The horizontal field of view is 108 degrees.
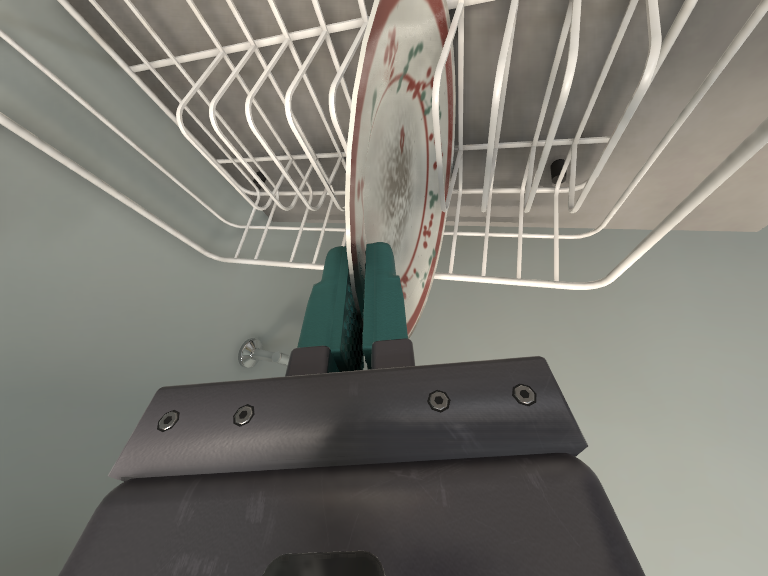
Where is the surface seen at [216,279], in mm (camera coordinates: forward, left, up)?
(392, 232, 12)

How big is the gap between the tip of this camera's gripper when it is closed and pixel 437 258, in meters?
0.150

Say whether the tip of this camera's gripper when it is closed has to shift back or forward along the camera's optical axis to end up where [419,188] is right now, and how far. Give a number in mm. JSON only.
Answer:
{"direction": "forward", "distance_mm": 96}

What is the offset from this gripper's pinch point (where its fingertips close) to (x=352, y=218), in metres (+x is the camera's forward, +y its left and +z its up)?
(-0.032, 0.003, 0.019)

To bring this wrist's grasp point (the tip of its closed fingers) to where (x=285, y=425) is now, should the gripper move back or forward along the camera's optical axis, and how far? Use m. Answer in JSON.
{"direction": "back", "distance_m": 0.071}

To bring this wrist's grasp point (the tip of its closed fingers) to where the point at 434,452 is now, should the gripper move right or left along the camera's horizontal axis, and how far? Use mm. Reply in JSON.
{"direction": "right", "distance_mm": 18}

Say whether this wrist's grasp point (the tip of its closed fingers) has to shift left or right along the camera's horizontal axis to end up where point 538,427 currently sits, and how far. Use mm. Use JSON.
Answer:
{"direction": "right", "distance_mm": 38}

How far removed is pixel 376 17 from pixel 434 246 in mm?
182

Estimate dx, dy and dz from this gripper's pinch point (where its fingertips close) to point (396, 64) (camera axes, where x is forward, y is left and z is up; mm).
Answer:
(-2, -14, 97)

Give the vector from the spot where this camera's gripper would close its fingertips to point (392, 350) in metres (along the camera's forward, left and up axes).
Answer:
(-0.054, -0.011, -0.022)

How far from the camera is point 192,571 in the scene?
4.5cm

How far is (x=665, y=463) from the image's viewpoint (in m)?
0.749

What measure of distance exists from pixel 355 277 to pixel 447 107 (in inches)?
6.97

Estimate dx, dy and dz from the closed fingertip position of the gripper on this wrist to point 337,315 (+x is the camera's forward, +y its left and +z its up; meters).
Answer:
(-0.040, 0.006, -0.014)

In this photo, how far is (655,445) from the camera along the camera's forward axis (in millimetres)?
769

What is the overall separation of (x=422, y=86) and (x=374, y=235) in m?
0.100

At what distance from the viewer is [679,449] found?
2.474 ft

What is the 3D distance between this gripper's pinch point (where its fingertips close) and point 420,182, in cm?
12.9

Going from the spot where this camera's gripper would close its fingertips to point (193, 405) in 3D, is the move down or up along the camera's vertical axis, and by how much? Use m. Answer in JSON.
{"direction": "down", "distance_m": 0.033}

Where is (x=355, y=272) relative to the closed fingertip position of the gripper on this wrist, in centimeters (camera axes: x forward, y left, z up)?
(-2.3, 0.2, 0.1)
